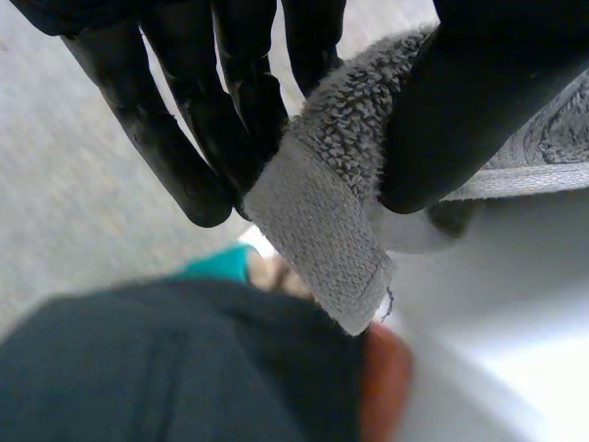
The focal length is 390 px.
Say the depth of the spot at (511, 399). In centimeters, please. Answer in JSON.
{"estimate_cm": 18.5}

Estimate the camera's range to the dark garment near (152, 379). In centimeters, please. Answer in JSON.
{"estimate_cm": 19.0}

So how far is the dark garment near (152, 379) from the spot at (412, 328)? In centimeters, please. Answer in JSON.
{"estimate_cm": 15.1}

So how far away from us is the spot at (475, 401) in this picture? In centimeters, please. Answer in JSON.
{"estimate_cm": 19.0}

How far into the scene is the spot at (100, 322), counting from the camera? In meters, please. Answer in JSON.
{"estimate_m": 0.212}

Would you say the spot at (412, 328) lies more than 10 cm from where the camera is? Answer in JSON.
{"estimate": true}

